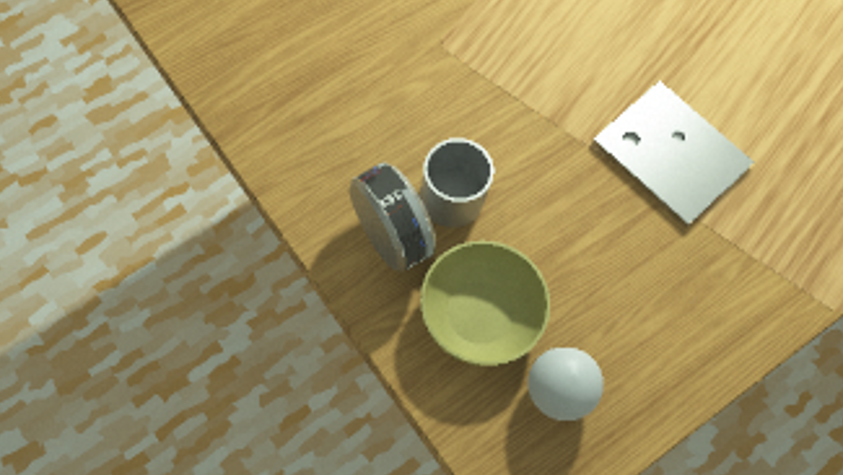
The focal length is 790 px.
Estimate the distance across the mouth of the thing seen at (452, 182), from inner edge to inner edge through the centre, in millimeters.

51 millimetres

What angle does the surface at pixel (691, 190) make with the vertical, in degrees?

90 degrees

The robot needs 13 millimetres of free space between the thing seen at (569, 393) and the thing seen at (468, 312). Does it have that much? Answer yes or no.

No

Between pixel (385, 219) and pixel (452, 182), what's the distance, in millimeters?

121 millimetres

